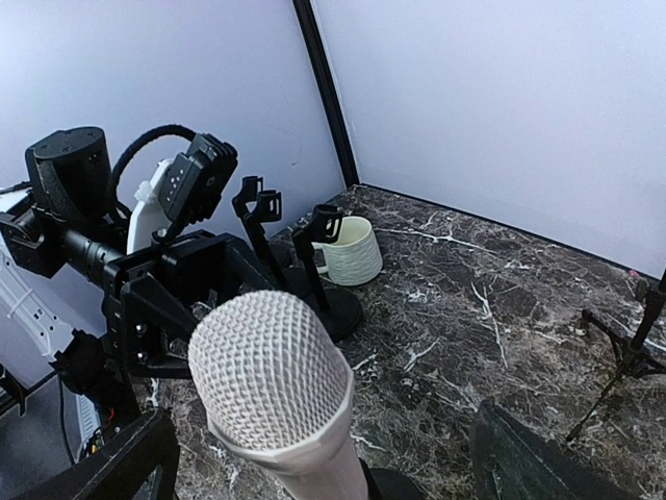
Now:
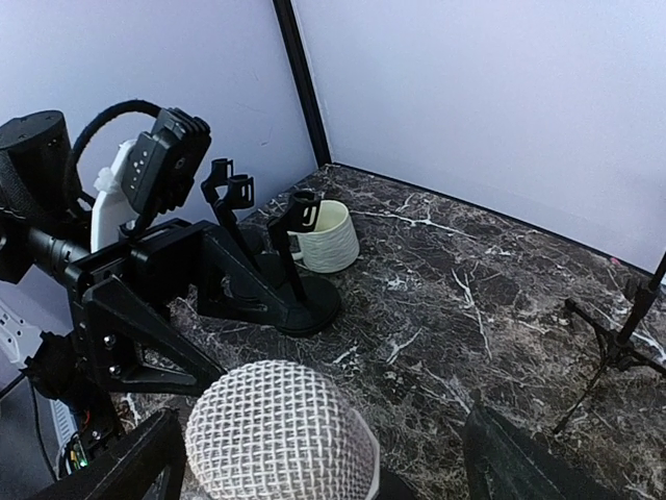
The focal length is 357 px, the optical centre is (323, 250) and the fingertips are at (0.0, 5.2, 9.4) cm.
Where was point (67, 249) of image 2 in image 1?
[102, 251]
